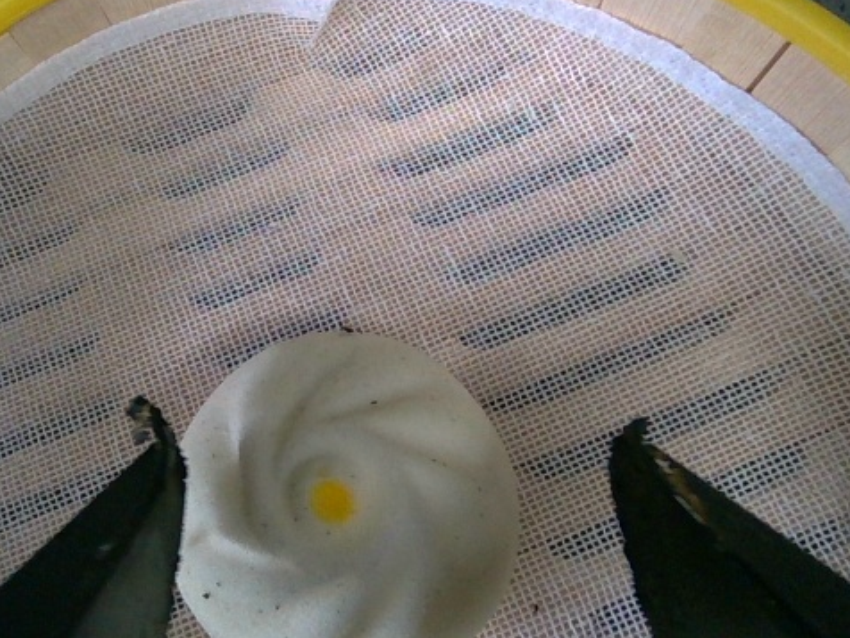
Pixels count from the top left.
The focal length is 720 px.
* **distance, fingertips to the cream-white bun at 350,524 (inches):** 0.4
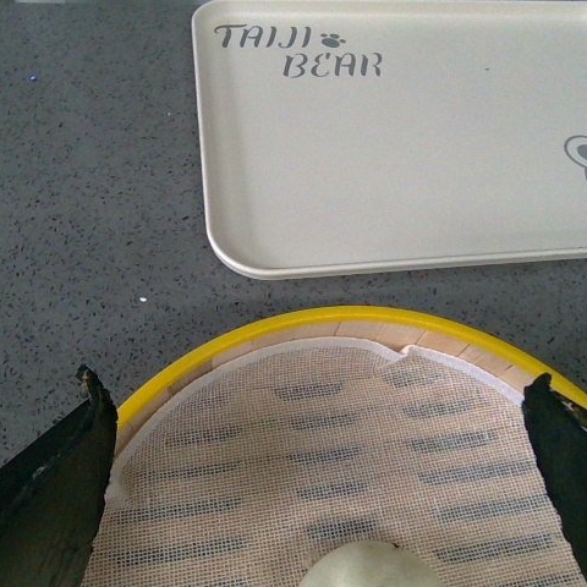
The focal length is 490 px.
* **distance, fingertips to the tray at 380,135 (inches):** 11.2
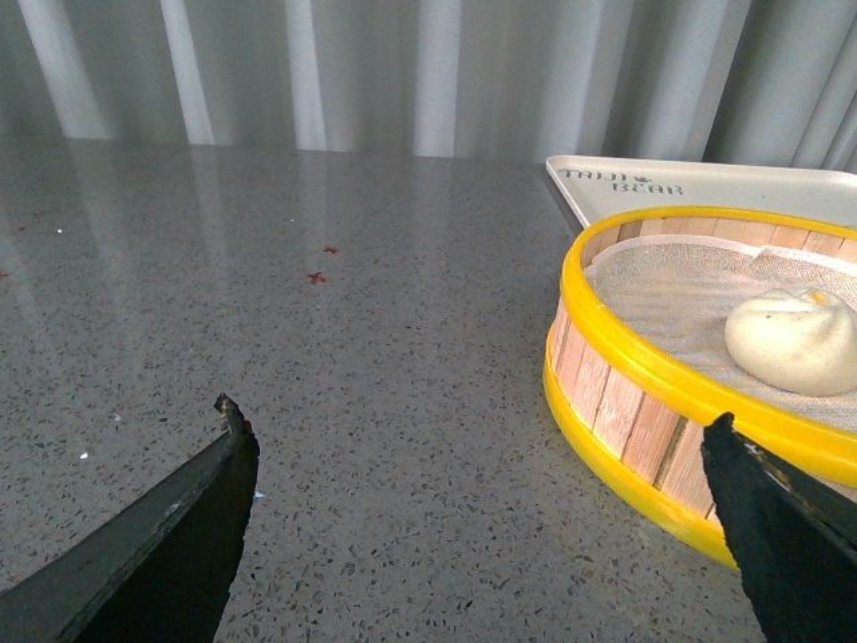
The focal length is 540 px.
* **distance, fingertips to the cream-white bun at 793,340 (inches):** 8.1
